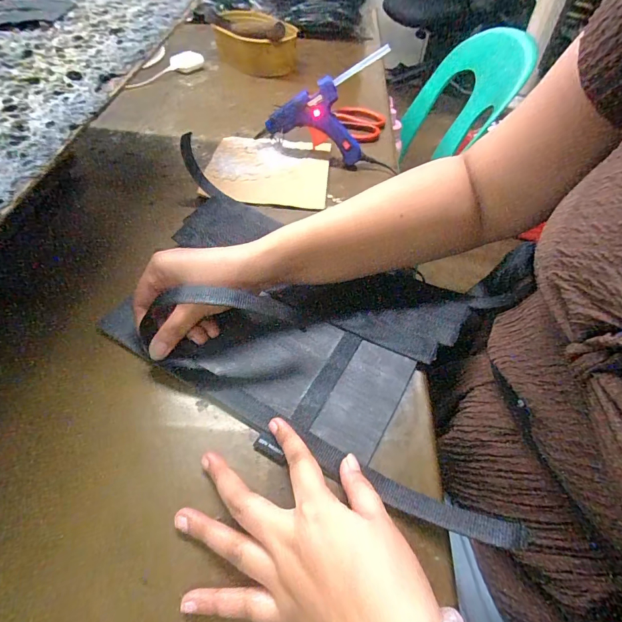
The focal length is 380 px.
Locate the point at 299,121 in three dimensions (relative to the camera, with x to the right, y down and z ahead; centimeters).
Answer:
(-1.6, -25.5, 50.4)

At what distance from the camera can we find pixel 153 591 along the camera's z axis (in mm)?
225

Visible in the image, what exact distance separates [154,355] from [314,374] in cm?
13.0

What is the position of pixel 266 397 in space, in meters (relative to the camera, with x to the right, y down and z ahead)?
(-0.035, 0.068, 0.295)

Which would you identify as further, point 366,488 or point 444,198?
point 444,198

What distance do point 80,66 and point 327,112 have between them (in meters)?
0.29

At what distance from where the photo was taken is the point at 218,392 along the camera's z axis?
295mm

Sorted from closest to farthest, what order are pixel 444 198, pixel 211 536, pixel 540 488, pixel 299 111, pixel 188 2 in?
pixel 211 536 → pixel 540 488 → pixel 444 198 → pixel 188 2 → pixel 299 111

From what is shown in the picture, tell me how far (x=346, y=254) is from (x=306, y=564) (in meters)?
0.23

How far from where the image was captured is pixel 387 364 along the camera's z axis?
320 millimetres

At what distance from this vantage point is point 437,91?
91.0cm

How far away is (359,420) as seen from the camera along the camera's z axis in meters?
0.29

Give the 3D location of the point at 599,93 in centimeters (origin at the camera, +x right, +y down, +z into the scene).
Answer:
(16.7, -12.7, 21.8)

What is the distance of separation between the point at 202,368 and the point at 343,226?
0.17m

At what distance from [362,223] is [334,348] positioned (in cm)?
11.0

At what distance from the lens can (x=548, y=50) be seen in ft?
5.67

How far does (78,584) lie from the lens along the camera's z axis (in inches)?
8.97

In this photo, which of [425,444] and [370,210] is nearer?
[425,444]

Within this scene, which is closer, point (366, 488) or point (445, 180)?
point (366, 488)

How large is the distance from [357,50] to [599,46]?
0.79m

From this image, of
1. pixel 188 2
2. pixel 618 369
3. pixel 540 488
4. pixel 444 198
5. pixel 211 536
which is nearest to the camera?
pixel 618 369

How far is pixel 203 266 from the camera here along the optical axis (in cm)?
29.9

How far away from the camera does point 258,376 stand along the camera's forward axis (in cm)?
30.6
